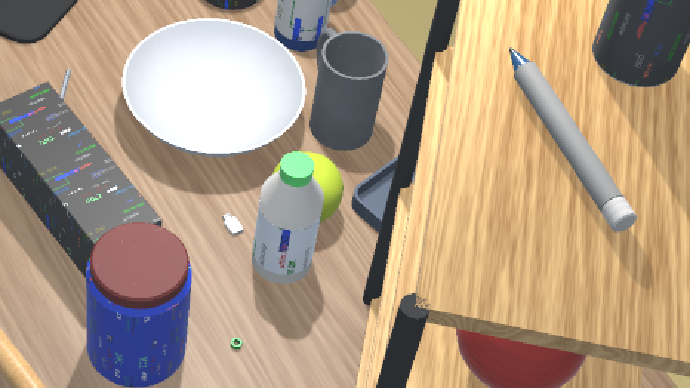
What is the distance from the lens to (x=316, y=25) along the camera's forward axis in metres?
1.576

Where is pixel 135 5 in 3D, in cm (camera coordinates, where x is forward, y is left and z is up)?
(161.2, 22.8, 20.6)

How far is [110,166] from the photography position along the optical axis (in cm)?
137.4

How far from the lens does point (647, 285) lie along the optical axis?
2.664ft

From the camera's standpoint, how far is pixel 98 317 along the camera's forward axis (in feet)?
4.068

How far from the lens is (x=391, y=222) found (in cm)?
130.2

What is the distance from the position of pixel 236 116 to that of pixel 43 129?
0.219 m

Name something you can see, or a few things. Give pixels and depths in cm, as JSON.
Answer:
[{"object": "jar", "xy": [138, 304], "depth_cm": 120.9}]

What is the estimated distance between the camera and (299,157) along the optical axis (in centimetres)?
131.8

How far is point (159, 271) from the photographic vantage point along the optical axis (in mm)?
1224

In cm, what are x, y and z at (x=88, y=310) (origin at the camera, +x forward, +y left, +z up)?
(125.9, 22.1, -10.0)

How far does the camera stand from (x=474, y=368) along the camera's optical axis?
92.2cm
